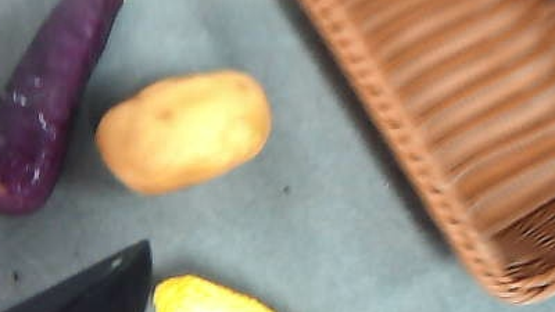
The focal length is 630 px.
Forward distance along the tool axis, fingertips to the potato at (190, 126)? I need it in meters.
0.186 m in the pointing direction.
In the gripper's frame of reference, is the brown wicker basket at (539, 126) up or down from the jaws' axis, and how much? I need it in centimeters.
For the arm to point straight at the brown wicker basket at (539, 126), its up/down shift in gripper coordinates is 8.6 cm down.
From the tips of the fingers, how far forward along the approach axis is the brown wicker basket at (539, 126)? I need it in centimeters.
About 31.6 cm, forward only.
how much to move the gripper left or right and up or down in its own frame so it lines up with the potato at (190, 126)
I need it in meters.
To line the gripper up with the potato at (190, 126) in its own frame, it should move 0.089 m to the left and 0.038 m down.
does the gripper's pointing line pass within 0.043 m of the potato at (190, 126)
No
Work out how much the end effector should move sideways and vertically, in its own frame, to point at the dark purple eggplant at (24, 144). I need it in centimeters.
The gripper should go 16.5 cm to the left and 4.1 cm down.
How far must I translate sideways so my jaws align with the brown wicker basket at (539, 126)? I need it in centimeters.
I'd say 12.6 cm to the right.
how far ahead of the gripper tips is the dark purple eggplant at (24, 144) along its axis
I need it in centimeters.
About 16.9 cm.
